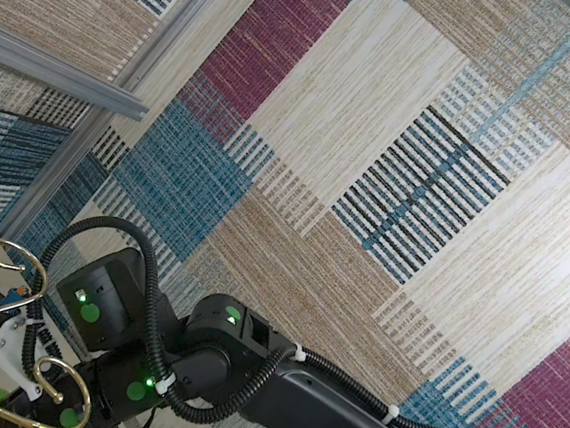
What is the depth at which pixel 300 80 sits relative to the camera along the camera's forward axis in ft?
2.616

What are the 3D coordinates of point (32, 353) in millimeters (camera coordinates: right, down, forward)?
(-215, 110, 389)

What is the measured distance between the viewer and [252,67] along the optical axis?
2.684ft

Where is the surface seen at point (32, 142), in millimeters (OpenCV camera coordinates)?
(-450, -120, 811)

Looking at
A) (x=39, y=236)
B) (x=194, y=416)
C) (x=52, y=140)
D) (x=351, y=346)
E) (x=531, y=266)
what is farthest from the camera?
(x=39, y=236)

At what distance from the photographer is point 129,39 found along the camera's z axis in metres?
0.801

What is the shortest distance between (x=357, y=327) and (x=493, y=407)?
0.728ft

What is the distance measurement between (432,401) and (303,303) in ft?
0.785

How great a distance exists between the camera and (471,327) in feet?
2.443

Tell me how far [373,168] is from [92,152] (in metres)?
0.528

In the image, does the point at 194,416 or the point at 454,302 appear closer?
the point at 194,416

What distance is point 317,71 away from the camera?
0.790 meters

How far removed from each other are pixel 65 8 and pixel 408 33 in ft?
1.690

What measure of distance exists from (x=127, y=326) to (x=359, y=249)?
1.529ft

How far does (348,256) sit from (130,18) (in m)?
0.512

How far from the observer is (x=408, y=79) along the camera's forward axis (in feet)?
2.477

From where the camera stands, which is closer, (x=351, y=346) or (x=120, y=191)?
(x=351, y=346)

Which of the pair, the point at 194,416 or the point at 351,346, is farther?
the point at 351,346

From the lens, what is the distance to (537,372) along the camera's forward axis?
2.394 ft

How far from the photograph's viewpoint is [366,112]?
0.771 metres

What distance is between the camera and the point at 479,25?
73.0 cm

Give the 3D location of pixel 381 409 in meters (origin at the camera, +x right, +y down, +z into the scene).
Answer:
(0.085, 0.165, 0.444)

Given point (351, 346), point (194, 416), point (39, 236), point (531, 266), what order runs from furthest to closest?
point (39, 236) > point (351, 346) > point (531, 266) > point (194, 416)
